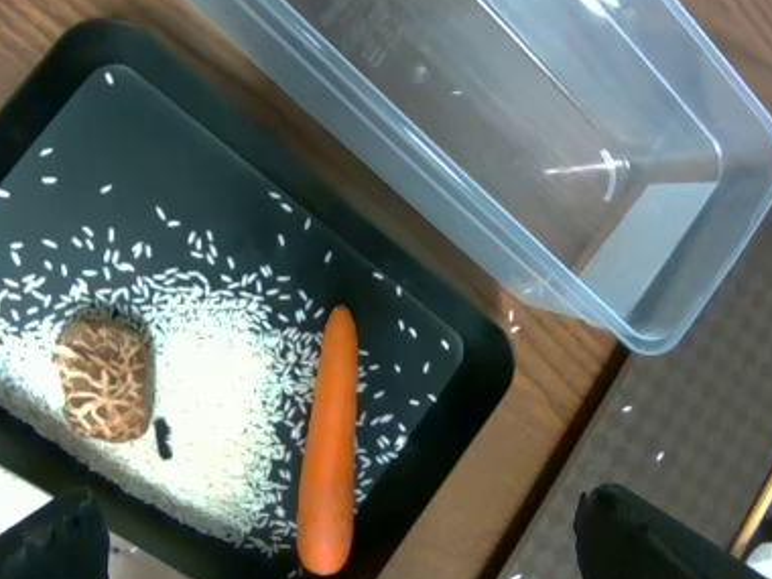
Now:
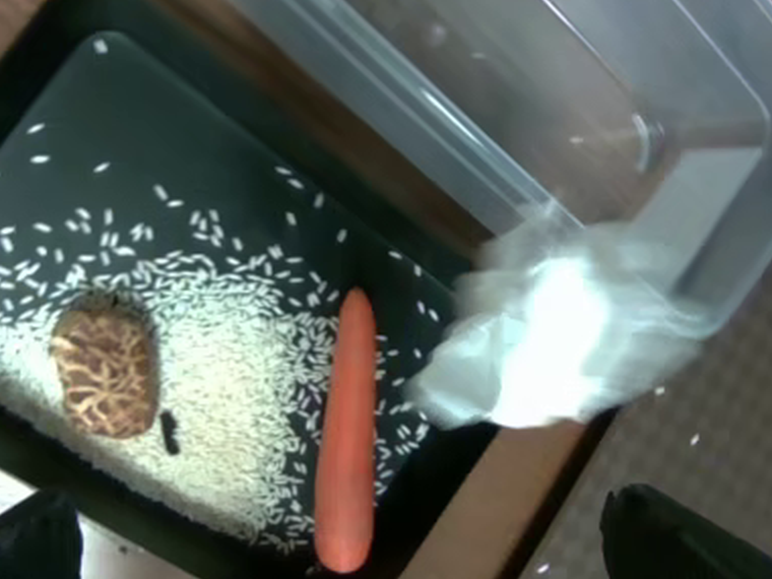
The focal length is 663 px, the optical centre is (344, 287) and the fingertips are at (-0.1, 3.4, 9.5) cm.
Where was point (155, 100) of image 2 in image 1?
[157, 128]
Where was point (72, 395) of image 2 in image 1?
[72, 400]
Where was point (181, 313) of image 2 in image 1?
[177, 326]
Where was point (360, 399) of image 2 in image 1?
[343, 410]
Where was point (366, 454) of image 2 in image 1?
[348, 462]
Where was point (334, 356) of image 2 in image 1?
[318, 369]
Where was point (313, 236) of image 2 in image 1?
[302, 257]
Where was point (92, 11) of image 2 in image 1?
[102, 46]
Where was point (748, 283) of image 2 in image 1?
[700, 305]
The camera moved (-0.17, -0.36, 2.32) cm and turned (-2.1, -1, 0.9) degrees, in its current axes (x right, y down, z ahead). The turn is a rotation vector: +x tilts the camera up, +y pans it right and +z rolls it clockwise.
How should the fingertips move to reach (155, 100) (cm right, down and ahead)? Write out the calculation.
In image 1: (157, 128)
Lens distortion: small
Without the rotation = (157, 128) rotated by (2.1, 1, -0.9) degrees = (165, 106)
Shift in x = 165 - 155 = 10 px
Pixels from centre = 165 - 344 = -179 px
Depth = (focal length · move right - pixels from centre · move ahead) / shift = (663 · (-0.17) - (-179) · 2.32) / 10 = (-112.71 - (-415.28)) / 10 = 302.57 / 10 = 30.3 cm
Right of the camera = (x - centre x) · depth / focal length = (155 - 344) · 30.3 / 663 = -8.6 cm
Down from the camera = (y - centre y) · depth / focal length = (100 - 287) · 30.3 / 663 = -8.5 cm
Offset = (right, down, depth) - fingertips = (-8.6, -8.5, 30.3) - (-0.1, 3.4, 9.5) = (-8.5, -11.9, 20.8) cm
Would the fingertips close on that exact spot? no
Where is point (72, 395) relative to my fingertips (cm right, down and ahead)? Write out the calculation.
In image 1: (72, 400)
Lens distortion: small
Without the rotation = (72, 400) rotated by (2.1, 1, -0.9) degrees = (89, 379)
Shift in x = 89 - 72 = 17 px
Pixels from centre = 89 - 344 = -255 px
Depth = (focal length · move right - pixels from centre · move ahead) / shift = (663 · (-0.17) - (-255) · 2.32) / 17 = (-112.71 - (-591.6)) / 17 = 478.89 / 17 = 28.2 cm
Right of the camera = (x - centre x) · depth / focal length = (72 - 344) · 28.2 / 663 = -11.6 cm
Down from the camera = (y - centre y) · depth / focal length = (395 - 287) · 28.2 / 663 = 4.6 cm
Offset = (right, down, depth) - fingertips = (-11.6, 4.6, 28.2) - (-0.1, 3.4, 9.5) = (-11.5, 1.2, 18.7) cm
Would the fingertips close on that exact spot? no
